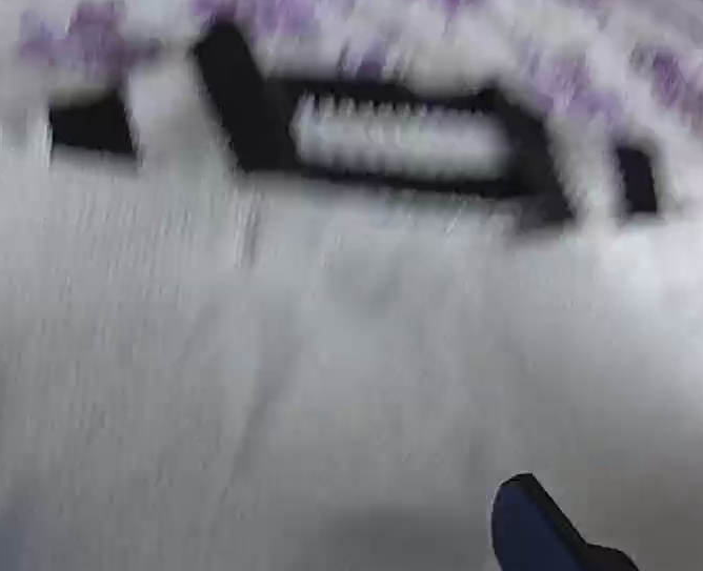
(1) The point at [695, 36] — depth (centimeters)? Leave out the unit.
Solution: 33.6
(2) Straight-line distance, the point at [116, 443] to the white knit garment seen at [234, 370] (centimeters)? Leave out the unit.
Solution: 2.7
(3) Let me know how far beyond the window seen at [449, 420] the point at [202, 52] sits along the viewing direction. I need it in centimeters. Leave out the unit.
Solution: Not visible
